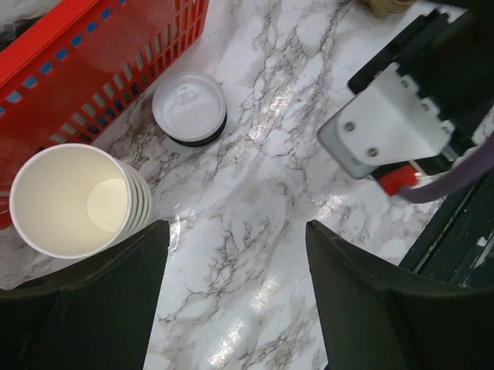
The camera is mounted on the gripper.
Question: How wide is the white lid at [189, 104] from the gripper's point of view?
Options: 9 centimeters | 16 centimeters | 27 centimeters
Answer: 9 centimeters

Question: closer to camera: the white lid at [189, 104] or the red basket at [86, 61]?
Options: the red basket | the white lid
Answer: the red basket

